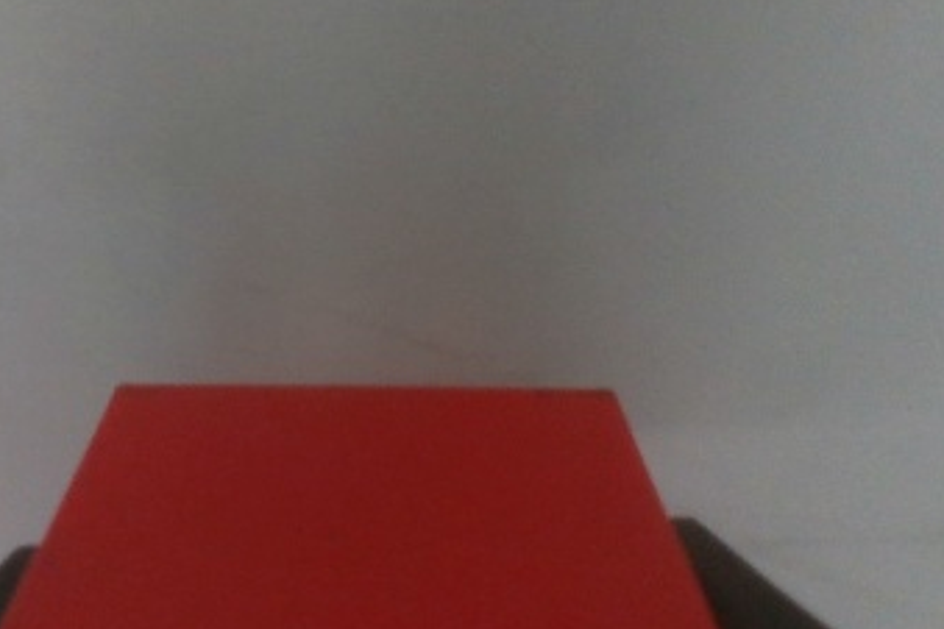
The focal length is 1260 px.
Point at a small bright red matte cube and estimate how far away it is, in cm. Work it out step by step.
Pixel: (363, 616)
Endpoints: (15, 599), (703, 599)
Apparent span = 703 - 15 = 688 px
Real span ~ 5.4 cm
Depth = focal length * real span / apparent span = 1260 * 5.4 / 688 = 9.9 cm
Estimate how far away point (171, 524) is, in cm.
11.2
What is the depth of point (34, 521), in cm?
16.3
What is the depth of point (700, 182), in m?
0.157
